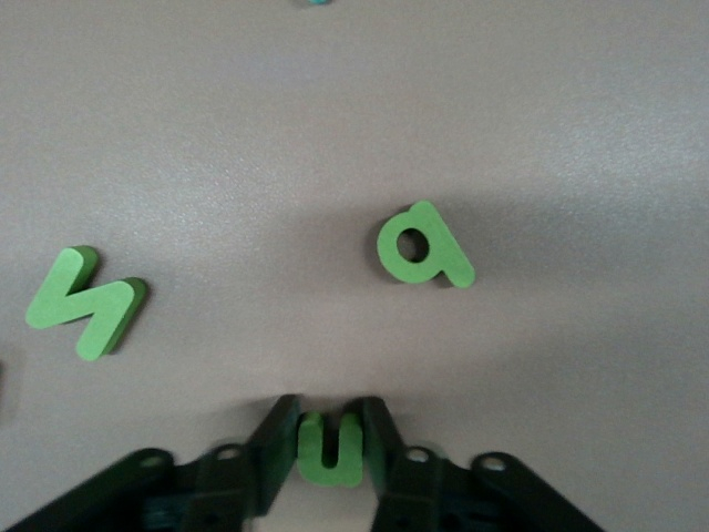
Locate a green letter and estimate the distance from the camera (cm).
(350, 454), 15 cm
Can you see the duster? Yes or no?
no
i need the depth for the surface at (192, 458)
(Unit: cm) A rough figure will do.
16
